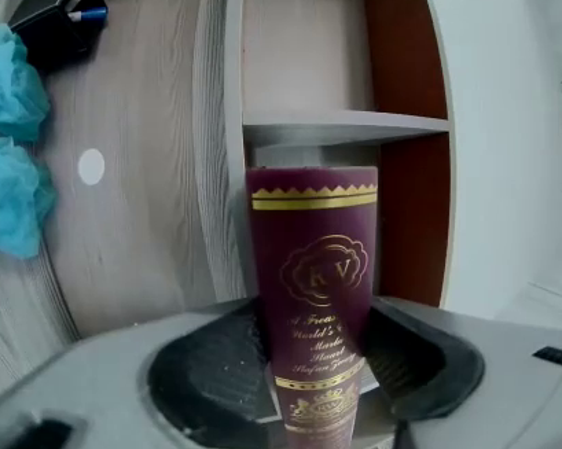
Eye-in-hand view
Which of these is closer to the viewer: the spot at (467, 273) or the spot at (186, 122)? -> the spot at (186, 122)
Find the book. Give the pixel, then the depth in mm. -> (313, 247), 67 mm
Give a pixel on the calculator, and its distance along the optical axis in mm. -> not in frame
Tell me the distance from the viewpoint to the spot at (173, 69). -> ~219 mm
